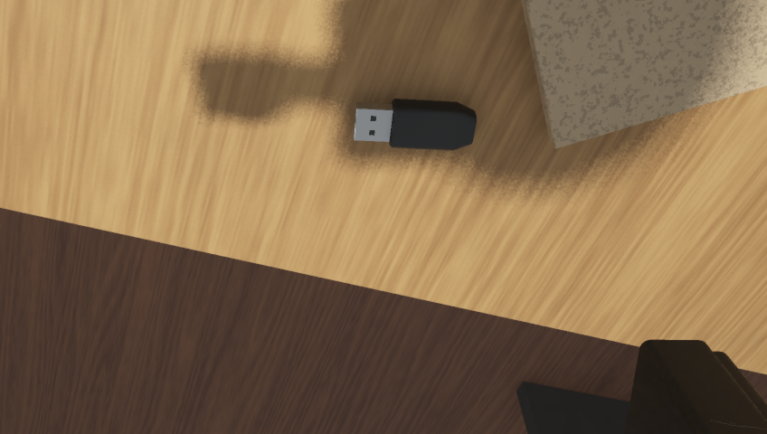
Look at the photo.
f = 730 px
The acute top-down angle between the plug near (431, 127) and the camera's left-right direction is 6°.
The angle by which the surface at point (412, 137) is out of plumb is 90°.
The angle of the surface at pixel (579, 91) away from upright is 90°.
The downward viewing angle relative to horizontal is 52°.
